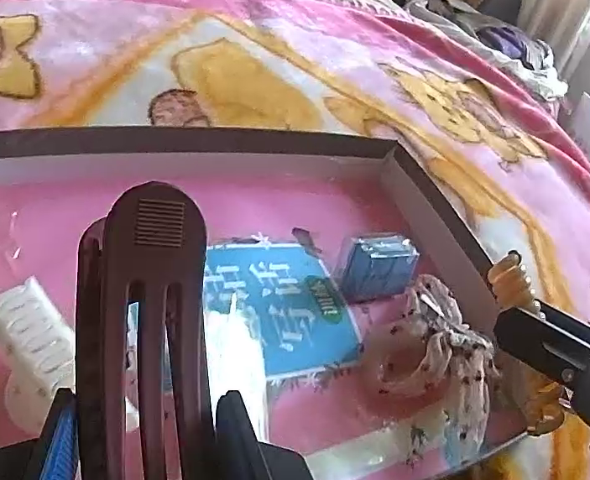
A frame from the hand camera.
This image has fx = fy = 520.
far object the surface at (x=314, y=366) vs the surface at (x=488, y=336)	surface at (x=488, y=336)
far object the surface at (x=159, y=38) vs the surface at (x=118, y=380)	surface at (x=159, y=38)
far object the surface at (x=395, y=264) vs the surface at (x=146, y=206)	surface at (x=395, y=264)
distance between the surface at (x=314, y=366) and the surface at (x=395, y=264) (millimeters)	76
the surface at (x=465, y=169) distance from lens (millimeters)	478
